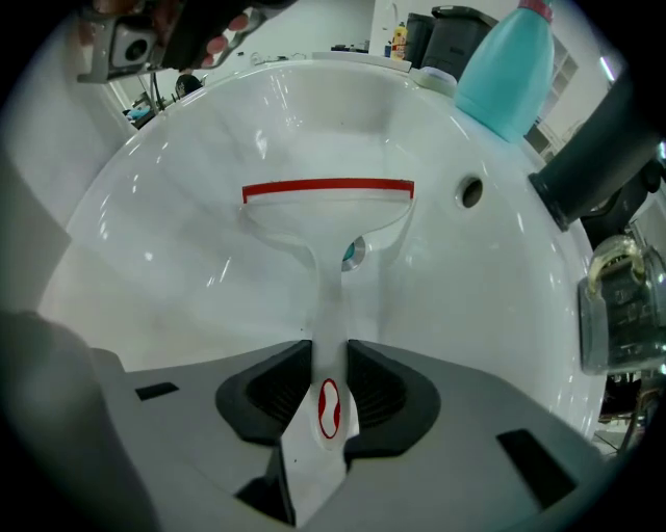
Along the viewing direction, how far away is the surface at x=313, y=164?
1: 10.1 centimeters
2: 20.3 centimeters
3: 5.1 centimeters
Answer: 2
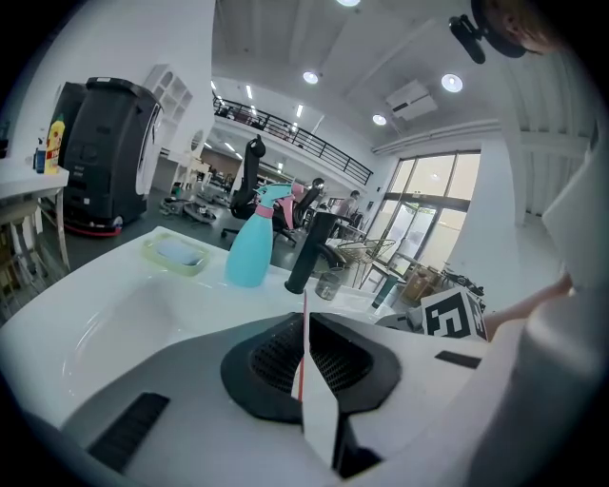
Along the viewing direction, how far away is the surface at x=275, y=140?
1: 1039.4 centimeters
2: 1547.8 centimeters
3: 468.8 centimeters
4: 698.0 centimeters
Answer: 3
